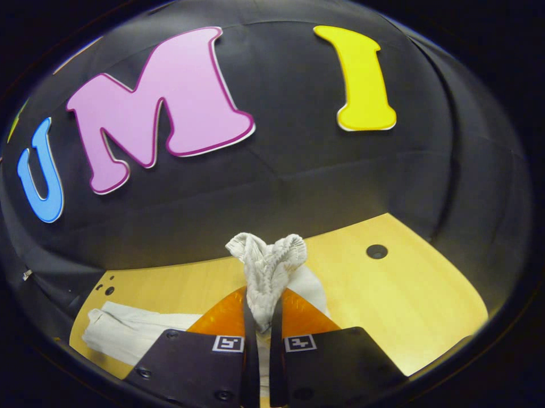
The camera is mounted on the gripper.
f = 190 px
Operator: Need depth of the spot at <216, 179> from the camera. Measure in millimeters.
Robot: ~334 millimeters
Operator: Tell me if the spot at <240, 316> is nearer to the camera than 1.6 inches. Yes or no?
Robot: No
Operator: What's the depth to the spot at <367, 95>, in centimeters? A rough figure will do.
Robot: ~27 centimeters
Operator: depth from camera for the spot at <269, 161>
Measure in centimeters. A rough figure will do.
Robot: ~33 centimeters
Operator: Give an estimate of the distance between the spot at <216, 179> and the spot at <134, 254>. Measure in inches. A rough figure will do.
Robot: ~16 inches
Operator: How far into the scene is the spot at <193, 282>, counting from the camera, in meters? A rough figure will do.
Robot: ~0.41 meters
